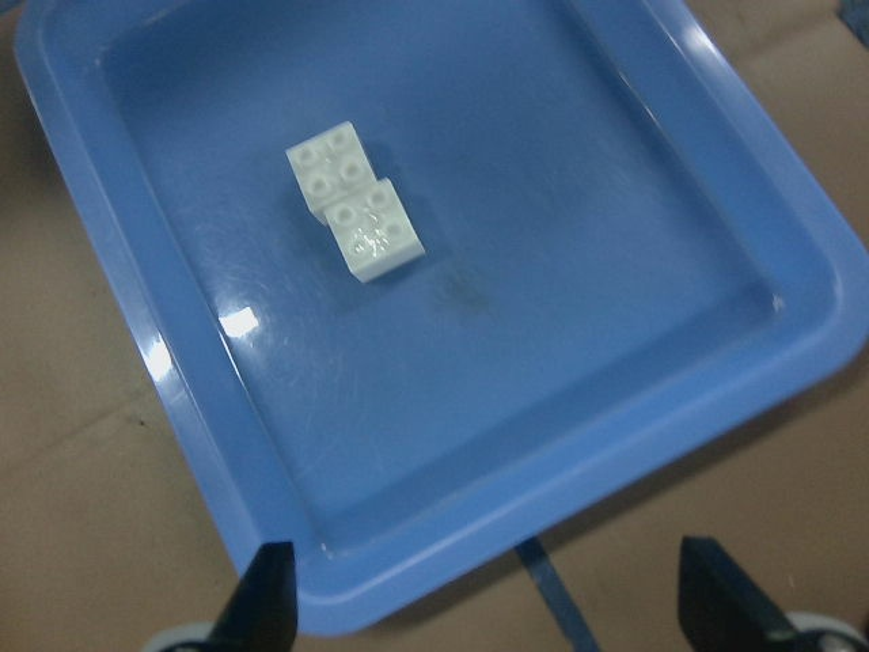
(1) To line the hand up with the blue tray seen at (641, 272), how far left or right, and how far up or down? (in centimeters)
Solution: Right by 7.4cm, up by 7.1cm.
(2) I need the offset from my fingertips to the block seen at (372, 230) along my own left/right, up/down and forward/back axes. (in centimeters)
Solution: Left by 4.0cm, up by 8.9cm, forward by 11.6cm.
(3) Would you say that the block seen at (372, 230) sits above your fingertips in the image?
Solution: Yes.
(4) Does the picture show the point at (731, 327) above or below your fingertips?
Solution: Above.
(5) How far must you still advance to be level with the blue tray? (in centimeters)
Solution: 11.4cm.
